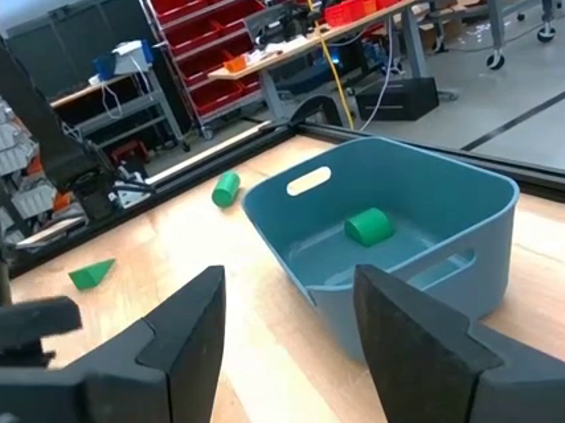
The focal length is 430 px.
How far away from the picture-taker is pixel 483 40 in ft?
12.62

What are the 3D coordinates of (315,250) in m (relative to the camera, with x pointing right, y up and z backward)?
(0.031, -0.038, -0.426)

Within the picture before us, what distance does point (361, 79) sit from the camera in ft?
12.06

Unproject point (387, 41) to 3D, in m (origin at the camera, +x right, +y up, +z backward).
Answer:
(0.853, 1.402, -3.605)

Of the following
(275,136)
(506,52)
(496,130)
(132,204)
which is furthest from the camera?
(506,52)

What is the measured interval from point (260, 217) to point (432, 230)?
152mm

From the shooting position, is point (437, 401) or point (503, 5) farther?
point (503, 5)

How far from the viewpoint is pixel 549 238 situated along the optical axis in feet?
1.12

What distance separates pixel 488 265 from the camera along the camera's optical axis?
26.2 centimetres

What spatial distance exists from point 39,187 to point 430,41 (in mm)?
3410

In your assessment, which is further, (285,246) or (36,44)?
(36,44)

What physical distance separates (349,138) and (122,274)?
14.76 inches

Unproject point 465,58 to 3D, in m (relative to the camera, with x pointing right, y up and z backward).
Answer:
(1.583, 1.334, -3.867)

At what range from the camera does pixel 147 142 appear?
384.8 cm

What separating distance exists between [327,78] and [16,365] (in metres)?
3.50

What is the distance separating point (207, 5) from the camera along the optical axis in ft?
12.36

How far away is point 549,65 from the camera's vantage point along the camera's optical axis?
3.05 metres

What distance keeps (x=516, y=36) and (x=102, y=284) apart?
426.1 cm

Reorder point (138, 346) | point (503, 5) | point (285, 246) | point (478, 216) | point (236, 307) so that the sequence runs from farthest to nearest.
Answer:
1. point (503, 5)
2. point (285, 246)
3. point (236, 307)
4. point (478, 216)
5. point (138, 346)

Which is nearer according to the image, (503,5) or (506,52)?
(503,5)

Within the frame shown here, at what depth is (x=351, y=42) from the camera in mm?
3591

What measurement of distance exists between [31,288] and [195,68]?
141.57 inches

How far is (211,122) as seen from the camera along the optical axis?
3.98 meters
